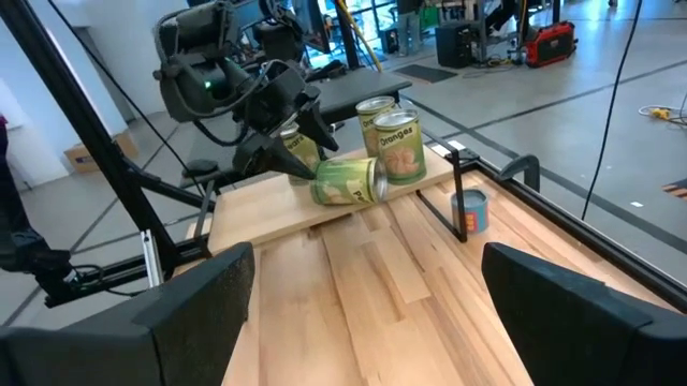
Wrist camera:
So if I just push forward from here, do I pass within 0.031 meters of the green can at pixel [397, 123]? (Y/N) N.
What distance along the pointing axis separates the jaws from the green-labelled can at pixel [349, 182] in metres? Approximately 0.369 meters.
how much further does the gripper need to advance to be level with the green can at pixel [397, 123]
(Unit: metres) Approximately 0.409 meters.
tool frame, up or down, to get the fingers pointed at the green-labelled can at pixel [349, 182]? Down.
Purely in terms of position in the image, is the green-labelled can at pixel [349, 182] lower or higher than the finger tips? Higher.
